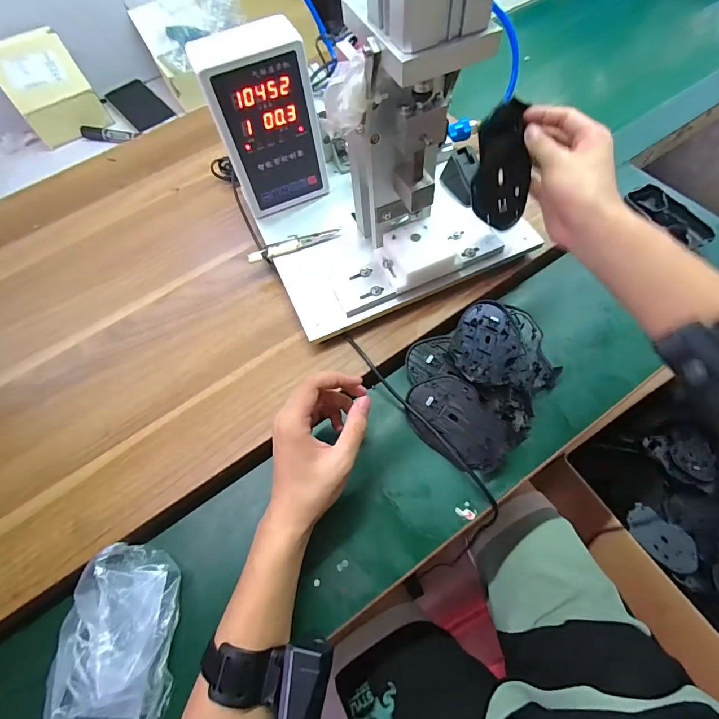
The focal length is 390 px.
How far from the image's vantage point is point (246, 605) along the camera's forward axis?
1.012 feet

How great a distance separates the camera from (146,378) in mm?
437

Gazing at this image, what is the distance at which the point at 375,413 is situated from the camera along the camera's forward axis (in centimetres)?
42.8

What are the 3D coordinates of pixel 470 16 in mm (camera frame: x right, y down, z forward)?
(68, -211, 239)

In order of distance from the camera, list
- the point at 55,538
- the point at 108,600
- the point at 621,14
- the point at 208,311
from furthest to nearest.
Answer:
1. the point at 621,14
2. the point at 208,311
3. the point at 55,538
4. the point at 108,600

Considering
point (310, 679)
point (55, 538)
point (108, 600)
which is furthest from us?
point (55, 538)

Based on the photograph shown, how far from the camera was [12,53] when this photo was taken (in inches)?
25.61

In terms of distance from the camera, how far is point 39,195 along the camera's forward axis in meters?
0.601

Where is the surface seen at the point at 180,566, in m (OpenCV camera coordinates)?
(-0.177, 0.204, 0.383)

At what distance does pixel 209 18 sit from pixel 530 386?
83.9 centimetres

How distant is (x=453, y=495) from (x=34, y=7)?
5.343ft

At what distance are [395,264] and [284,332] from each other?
0.503 feet

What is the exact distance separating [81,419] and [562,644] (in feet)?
2.015

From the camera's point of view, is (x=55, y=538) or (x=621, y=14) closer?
(x=55, y=538)

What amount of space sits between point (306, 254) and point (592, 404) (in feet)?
1.230

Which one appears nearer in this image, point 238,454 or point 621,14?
point 238,454

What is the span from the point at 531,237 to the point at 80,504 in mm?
566

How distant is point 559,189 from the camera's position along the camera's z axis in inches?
13.24

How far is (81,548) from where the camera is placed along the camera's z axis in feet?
1.206

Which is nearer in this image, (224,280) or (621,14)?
(224,280)

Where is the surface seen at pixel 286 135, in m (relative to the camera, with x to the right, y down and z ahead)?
(-0.084, -0.258, 0.449)

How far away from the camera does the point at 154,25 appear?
0.714m

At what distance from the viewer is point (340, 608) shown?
1.177 feet
